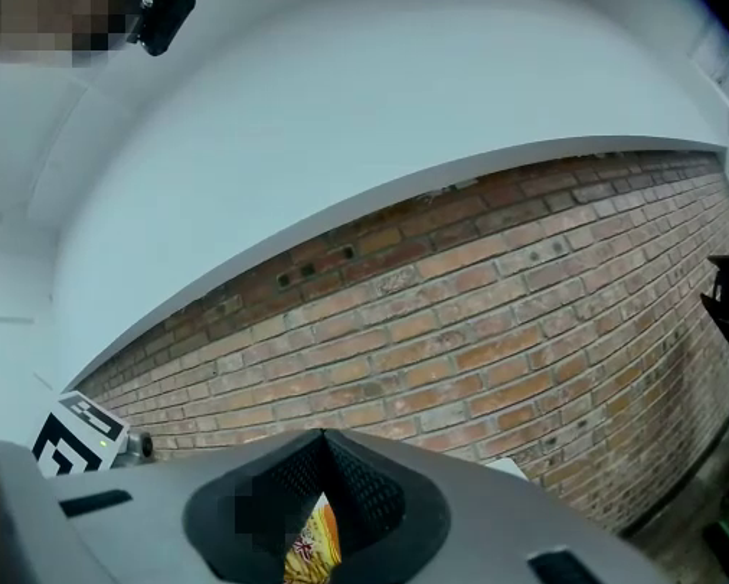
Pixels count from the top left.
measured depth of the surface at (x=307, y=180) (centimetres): 46.5
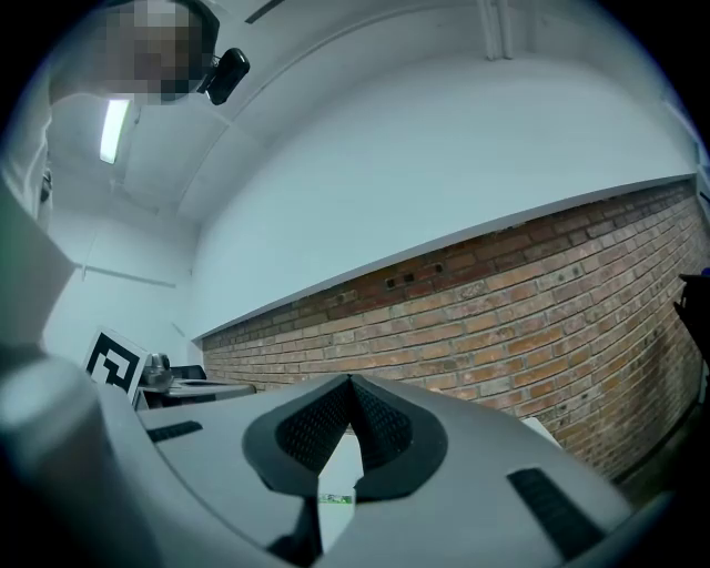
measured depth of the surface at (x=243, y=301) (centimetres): 91.9
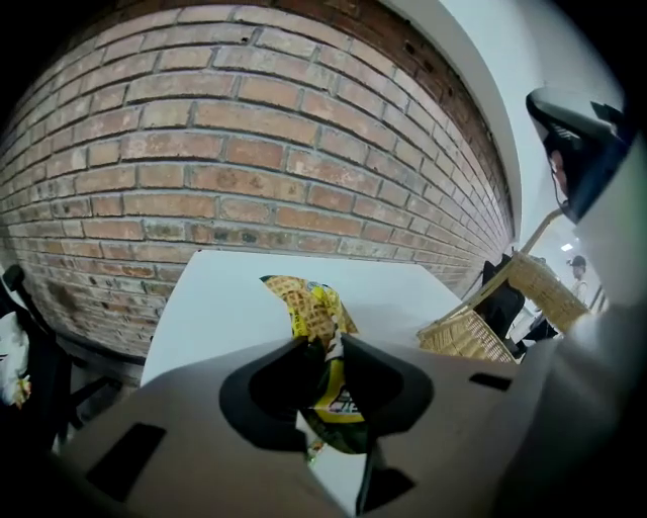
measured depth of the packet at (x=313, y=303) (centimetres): 10.8
